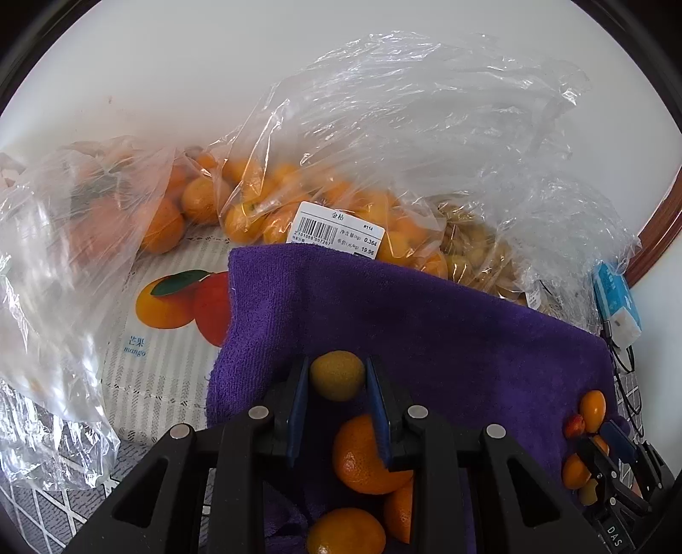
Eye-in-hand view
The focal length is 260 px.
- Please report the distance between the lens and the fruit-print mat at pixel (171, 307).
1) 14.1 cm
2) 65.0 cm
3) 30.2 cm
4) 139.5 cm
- 1) 14.1 cm
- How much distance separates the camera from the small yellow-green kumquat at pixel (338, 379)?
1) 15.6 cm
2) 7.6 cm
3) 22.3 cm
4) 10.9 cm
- 4) 10.9 cm
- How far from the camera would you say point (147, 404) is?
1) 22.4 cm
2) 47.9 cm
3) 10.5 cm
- 3) 10.5 cm
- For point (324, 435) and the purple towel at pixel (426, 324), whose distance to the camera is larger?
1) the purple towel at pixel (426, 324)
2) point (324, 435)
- 1) the purple towel at pixel (426, 324)
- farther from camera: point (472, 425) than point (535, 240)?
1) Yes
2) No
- 2) No
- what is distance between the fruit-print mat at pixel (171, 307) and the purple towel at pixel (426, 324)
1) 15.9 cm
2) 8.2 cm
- 1) 15.9 cm
